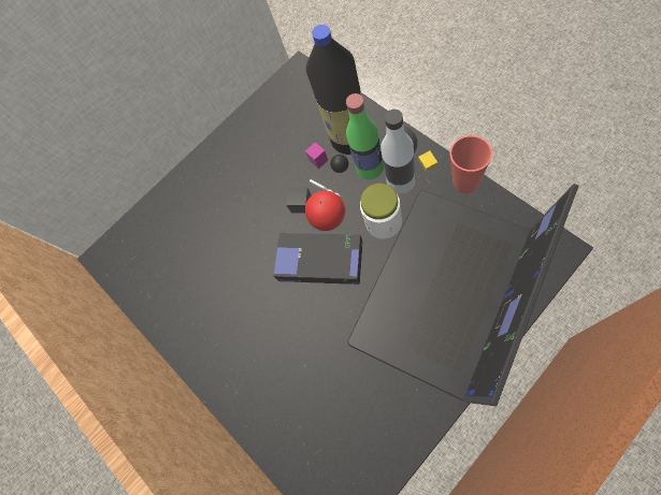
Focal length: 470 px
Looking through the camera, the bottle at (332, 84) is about 32.0 inches away.
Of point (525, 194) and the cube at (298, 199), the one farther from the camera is point (525, 194).
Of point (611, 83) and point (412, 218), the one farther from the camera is point (611, 83).
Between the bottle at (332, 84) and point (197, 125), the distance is 19.8 inches.
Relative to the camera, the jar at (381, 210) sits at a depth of 33.4 inches.
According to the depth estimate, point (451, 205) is 36.6 inches from the camera.
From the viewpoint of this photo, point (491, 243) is 35.0 inches away.
